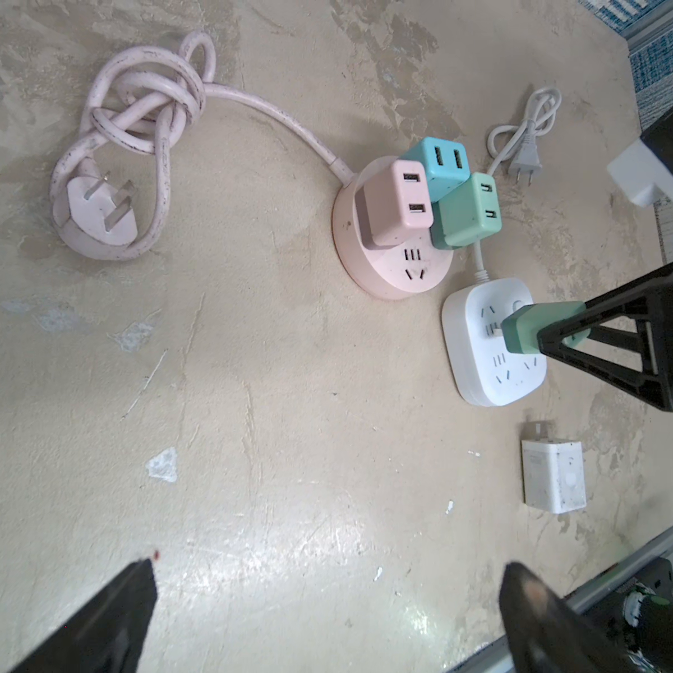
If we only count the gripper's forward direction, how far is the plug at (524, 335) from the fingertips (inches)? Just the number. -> 7.2
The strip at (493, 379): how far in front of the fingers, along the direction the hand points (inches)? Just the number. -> 7.8
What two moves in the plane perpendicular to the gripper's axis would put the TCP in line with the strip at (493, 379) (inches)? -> 5.5 to the right / 3.5 down
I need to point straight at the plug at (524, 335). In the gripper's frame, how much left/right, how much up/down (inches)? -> 5.9 to the right / 1.7 down
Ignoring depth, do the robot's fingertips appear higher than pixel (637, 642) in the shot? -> yes
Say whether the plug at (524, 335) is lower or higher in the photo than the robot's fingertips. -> higher
